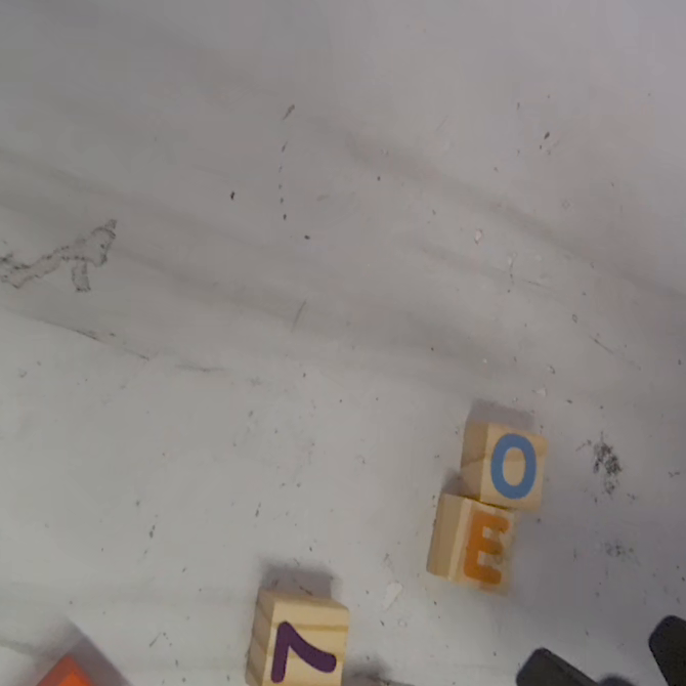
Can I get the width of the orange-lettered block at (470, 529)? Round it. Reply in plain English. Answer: About 3 cm across.
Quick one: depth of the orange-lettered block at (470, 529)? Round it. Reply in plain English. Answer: Somewhere near 26 cm.
